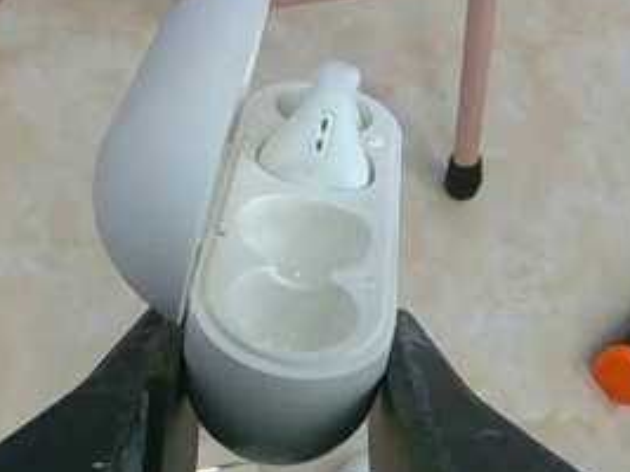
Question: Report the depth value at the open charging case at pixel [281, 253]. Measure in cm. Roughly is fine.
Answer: ~12 cm.

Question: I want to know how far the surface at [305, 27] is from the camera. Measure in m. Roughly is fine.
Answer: ~0.59 m.

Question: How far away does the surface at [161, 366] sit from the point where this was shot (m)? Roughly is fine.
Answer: ~0.11 m.

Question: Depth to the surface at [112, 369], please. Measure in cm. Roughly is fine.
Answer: ~11 cm.

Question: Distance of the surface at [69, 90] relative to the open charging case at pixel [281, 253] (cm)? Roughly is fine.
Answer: ~39 cm.

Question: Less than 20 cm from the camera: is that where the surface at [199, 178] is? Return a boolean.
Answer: True

